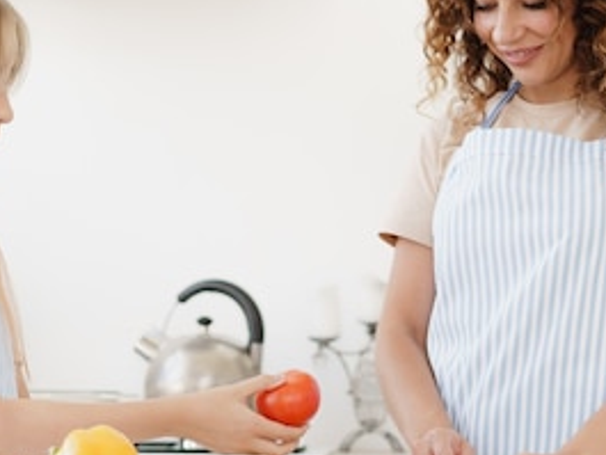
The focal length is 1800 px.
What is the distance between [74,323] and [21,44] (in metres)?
1.48

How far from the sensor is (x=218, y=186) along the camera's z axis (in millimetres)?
3327

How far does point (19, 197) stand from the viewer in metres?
3.35

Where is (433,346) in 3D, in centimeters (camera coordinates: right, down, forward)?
(15, 14, 208)

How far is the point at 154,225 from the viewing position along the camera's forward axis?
3.33 m

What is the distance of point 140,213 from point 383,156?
46 centimetres

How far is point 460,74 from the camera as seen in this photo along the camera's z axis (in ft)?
6.94

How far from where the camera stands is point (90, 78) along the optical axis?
3.36 m

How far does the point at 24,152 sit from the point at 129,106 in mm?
213

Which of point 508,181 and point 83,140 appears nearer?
point 508,181

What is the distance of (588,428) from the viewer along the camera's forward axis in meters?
1.84

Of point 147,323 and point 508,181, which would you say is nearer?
point 508,181

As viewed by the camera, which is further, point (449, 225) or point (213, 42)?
point (213, 42)

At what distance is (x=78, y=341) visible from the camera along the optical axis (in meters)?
3.32

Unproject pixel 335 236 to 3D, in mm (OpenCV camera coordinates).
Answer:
(59, 17, 3308)

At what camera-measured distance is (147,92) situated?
11.0ft

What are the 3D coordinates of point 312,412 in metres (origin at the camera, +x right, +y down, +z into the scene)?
(0.01, 0.17, 1.66)

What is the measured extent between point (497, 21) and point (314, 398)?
0.54m

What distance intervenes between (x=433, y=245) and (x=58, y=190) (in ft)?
4.51

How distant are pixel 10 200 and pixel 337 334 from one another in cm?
67

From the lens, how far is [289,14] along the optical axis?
10.9 feet
